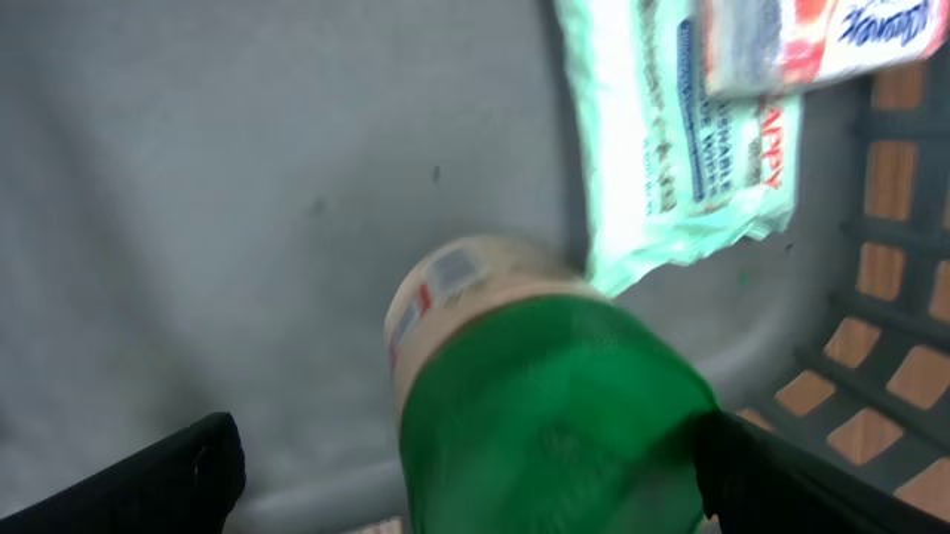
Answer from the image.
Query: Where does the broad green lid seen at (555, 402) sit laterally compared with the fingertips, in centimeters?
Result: 1.5 centimeters right
